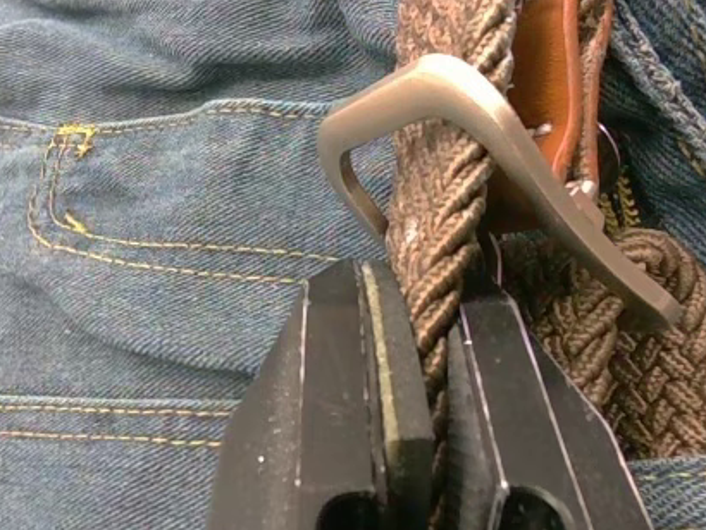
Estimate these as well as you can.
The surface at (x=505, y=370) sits 68mm from the camera.
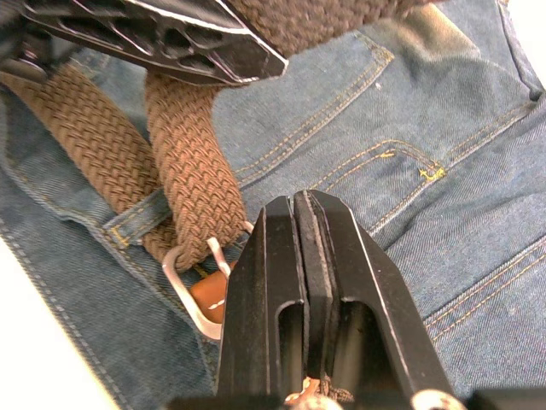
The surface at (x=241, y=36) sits 91mm from the camera.
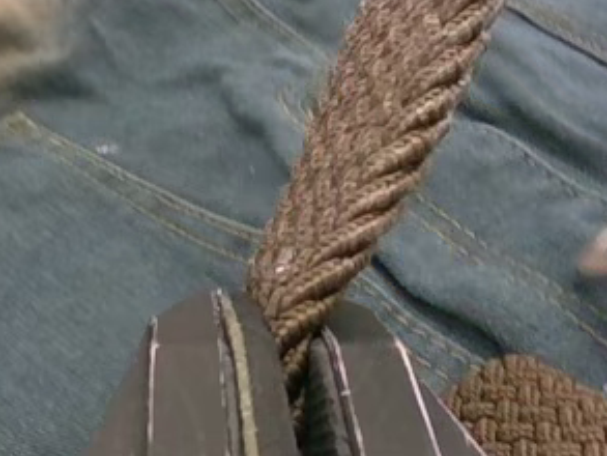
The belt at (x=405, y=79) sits 93mm from the camera.
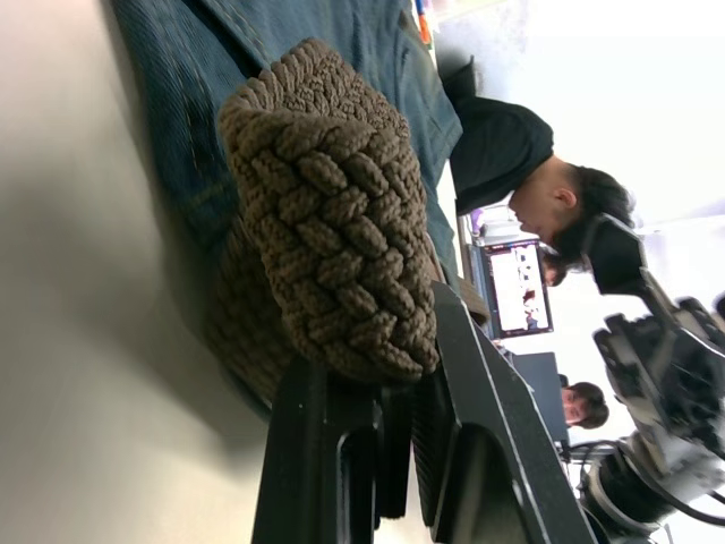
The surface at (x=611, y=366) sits 240mm from the camera.
